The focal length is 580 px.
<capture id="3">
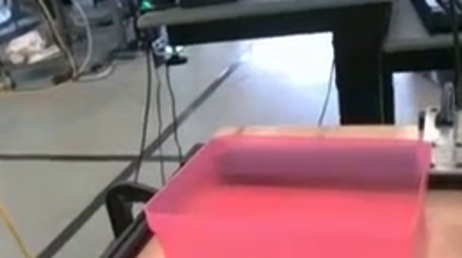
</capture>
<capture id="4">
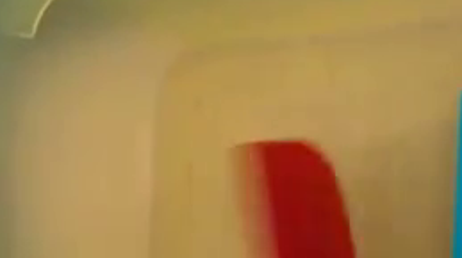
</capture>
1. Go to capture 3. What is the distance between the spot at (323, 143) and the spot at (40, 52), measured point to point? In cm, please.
479cm
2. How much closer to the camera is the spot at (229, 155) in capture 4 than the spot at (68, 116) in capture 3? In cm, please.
369cm
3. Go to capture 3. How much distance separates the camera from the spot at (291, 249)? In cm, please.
52cm
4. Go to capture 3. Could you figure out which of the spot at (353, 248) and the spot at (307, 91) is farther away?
The spot at (307, 91)
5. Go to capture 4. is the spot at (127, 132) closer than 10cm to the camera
No
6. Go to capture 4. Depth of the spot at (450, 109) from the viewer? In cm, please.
15cm
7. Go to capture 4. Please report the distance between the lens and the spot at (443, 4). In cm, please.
15cm
